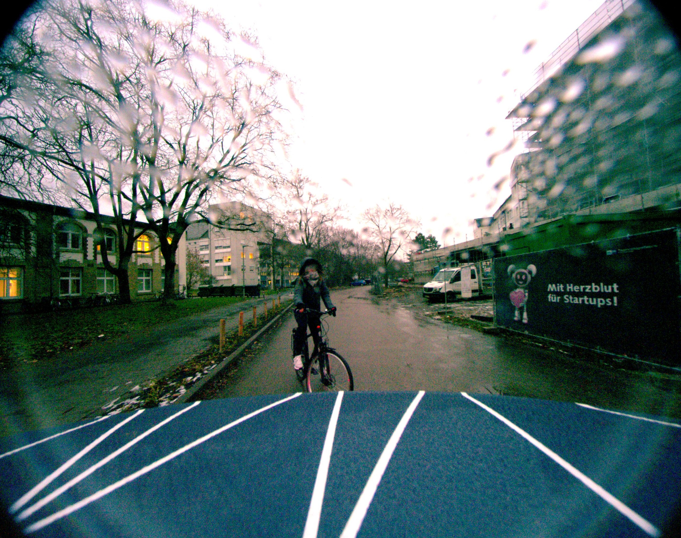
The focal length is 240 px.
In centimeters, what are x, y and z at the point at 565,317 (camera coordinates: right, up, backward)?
(418, -85, -448)

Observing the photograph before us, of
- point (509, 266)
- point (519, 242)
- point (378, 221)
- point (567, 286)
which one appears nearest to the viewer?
point (567, 286)

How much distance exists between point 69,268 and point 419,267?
147ft

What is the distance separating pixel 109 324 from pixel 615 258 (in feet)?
48.5

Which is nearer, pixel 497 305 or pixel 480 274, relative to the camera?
pixel 497 305

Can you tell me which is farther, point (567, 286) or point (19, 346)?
point (19, 346)

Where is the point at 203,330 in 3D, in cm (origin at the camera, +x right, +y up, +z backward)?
(-448, -192, -776)

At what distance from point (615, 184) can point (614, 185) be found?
2.27 m

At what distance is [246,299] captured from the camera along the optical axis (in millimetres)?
21283

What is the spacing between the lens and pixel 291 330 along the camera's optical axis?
3.21 meters

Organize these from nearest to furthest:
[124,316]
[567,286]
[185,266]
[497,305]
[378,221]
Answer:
1. [567,286]
2. [497,305]
3. [124,316]
4. [185,266]
5. [378,221]

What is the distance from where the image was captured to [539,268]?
16.3ft

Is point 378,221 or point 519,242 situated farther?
point 378,221

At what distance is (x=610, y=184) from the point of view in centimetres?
1996

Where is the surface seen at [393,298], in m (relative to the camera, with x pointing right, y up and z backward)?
(4.27, -2.22, -19.77)

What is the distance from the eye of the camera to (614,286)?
12.1ft

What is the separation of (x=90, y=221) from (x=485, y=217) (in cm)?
8930

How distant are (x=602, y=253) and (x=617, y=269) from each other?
31cm

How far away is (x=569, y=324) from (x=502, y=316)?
171cm

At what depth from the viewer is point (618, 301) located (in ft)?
11.8

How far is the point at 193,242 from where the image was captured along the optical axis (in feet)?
186

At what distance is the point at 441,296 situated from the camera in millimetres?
15072

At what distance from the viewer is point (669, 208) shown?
14.1 m
